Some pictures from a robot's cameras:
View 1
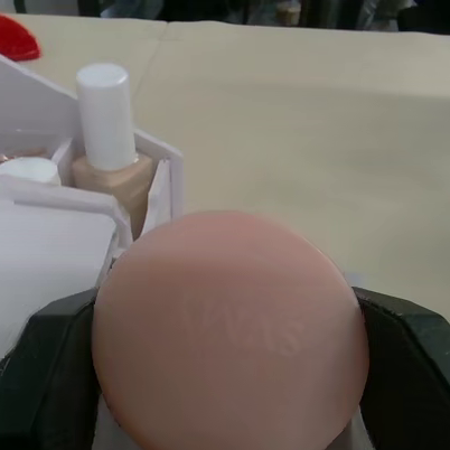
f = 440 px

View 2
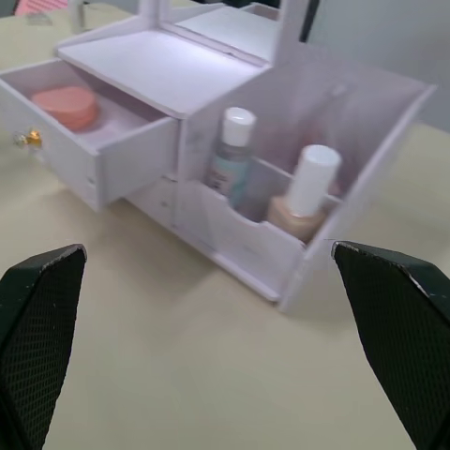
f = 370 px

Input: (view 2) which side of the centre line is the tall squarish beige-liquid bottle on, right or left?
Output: Right.
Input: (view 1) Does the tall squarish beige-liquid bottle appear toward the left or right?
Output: Left.
